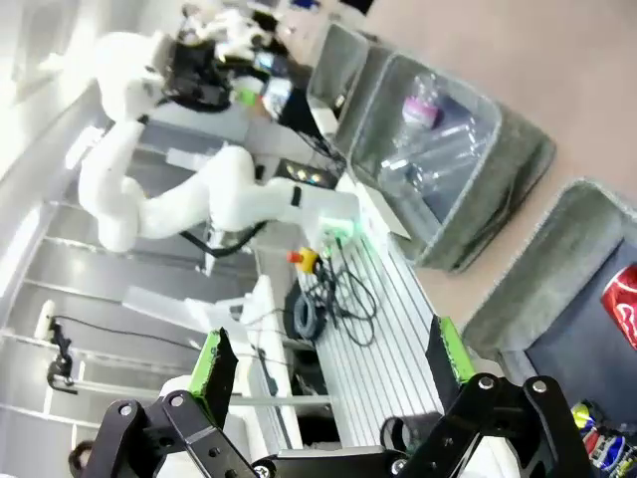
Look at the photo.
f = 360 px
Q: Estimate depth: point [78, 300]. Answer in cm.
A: 256
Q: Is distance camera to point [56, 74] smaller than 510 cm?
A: yes
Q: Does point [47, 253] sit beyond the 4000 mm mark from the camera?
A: no
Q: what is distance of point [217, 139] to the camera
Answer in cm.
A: 514
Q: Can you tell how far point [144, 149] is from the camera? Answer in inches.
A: 164
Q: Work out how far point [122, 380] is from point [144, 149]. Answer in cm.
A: 294
